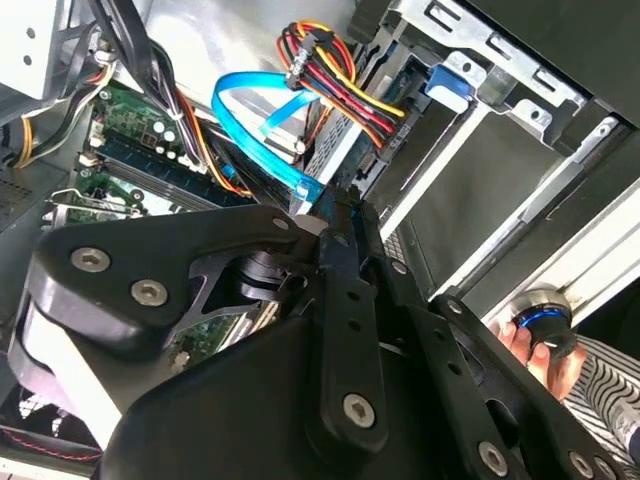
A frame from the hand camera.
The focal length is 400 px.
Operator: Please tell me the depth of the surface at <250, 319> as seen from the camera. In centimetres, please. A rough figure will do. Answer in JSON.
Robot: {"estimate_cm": 33}
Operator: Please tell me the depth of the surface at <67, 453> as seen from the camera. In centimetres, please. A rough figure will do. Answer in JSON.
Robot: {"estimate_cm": 30}
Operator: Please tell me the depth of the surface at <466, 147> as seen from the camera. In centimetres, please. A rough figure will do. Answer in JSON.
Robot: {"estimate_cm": 28}
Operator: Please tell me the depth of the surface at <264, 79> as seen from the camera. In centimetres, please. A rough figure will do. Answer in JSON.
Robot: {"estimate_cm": 19}
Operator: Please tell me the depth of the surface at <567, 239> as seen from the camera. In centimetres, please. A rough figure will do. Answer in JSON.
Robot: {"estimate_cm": 17}
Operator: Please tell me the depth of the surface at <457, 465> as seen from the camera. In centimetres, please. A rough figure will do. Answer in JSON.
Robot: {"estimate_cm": 6}
